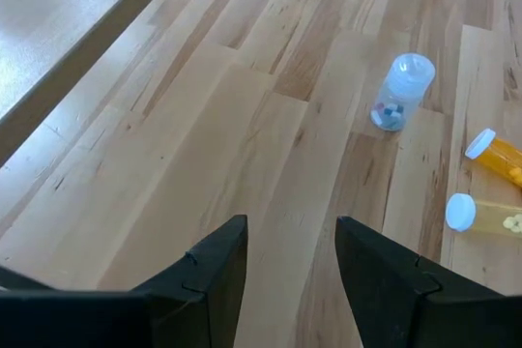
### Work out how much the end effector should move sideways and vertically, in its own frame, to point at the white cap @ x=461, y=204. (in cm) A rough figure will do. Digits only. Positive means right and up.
+13, -4

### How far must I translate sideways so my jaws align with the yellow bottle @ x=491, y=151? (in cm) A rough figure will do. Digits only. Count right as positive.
+17

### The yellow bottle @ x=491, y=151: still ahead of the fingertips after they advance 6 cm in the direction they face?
Yes

